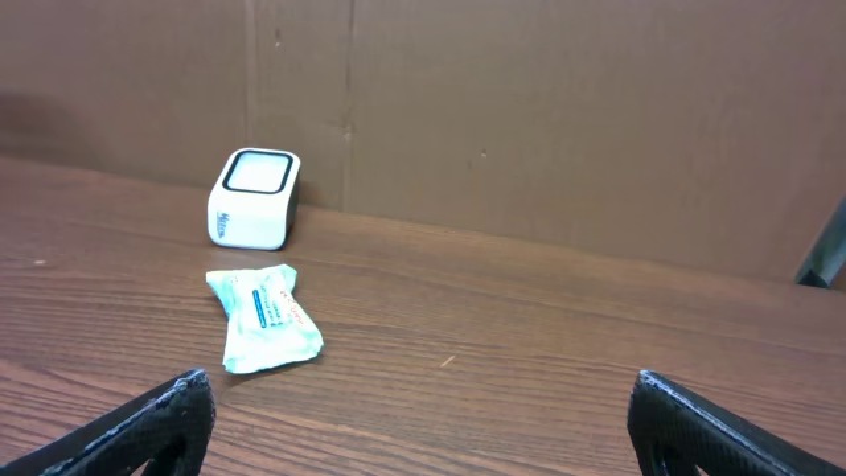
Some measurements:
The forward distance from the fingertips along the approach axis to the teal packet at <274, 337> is 19.9 centimetres.
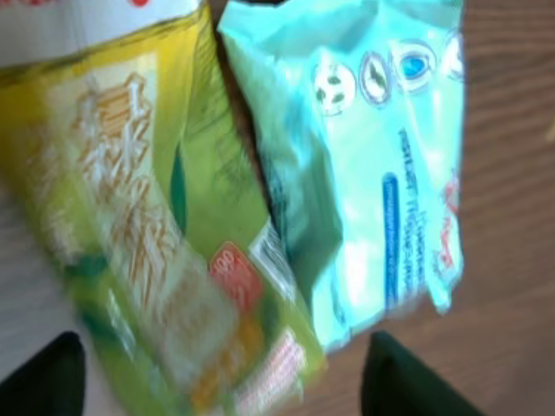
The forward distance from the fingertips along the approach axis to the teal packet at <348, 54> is 5.5 centimetres.
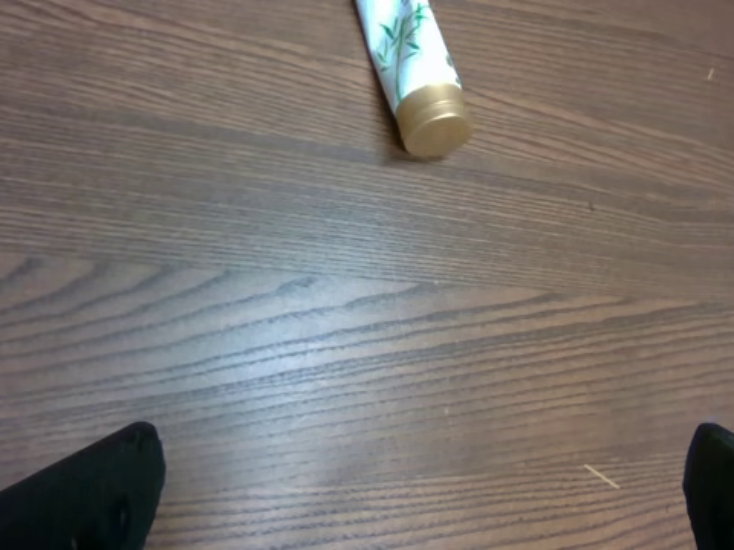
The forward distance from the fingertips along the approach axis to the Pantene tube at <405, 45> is 29.5 centimetres.
